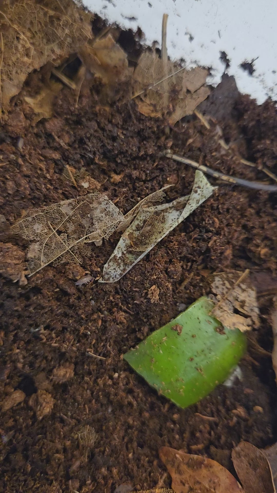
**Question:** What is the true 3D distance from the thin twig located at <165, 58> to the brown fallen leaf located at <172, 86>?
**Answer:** Roughly 10 mm.

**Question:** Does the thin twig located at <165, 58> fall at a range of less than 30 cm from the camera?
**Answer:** Yes.

